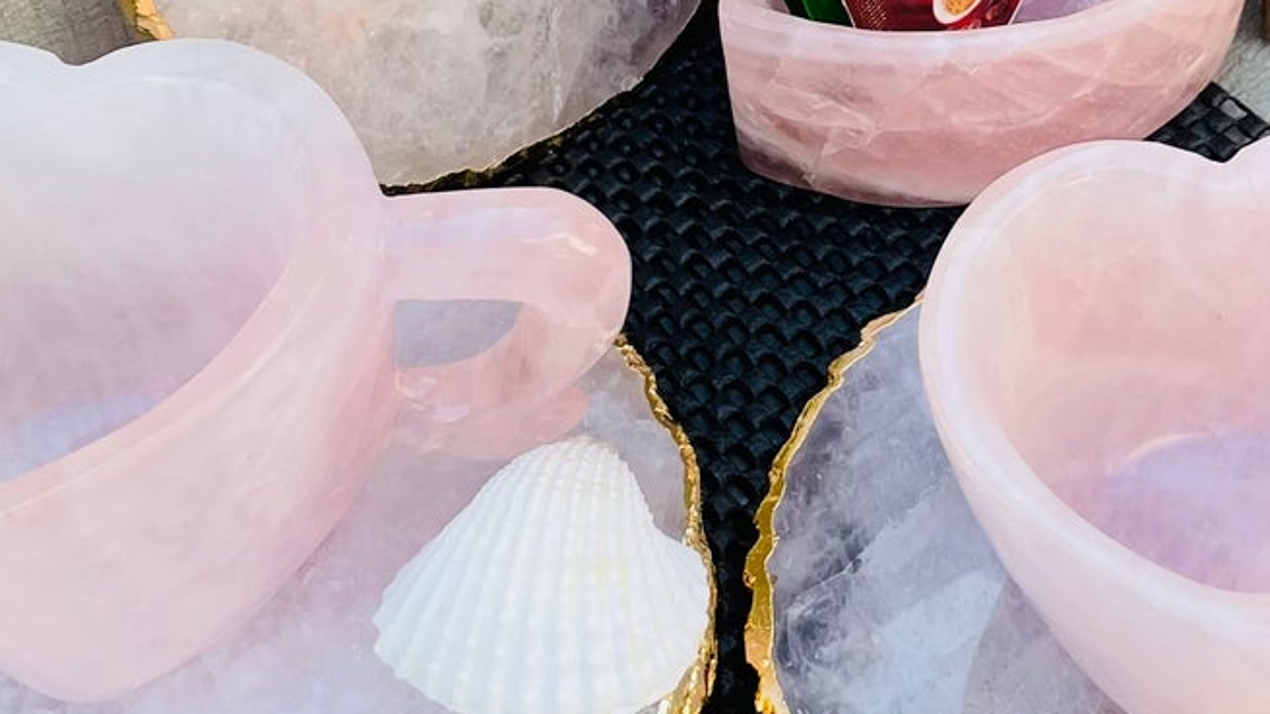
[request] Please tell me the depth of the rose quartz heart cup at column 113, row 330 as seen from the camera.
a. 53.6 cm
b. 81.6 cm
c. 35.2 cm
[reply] a
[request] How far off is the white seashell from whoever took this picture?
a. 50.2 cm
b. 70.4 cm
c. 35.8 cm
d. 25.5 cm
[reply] a
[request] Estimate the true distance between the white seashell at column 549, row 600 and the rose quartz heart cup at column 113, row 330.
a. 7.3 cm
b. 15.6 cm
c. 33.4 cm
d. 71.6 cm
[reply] a
